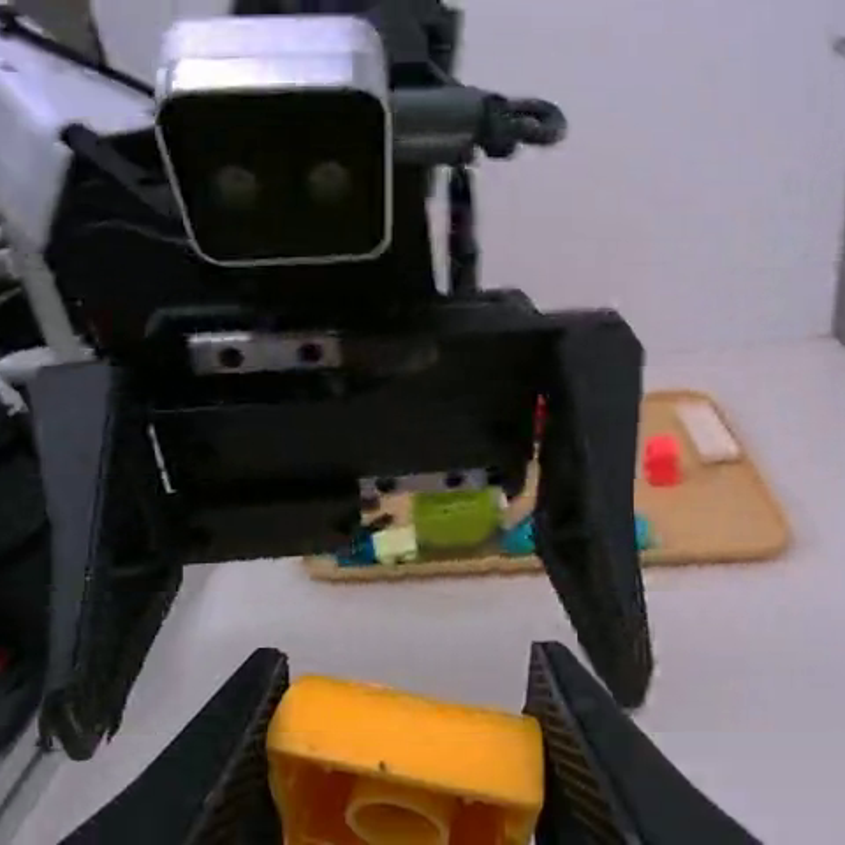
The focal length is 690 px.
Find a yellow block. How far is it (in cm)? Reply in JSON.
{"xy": [375, 764], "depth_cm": 7.5}
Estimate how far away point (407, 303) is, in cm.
17.3
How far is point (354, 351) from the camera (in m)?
0.17
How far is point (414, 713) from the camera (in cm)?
7.9
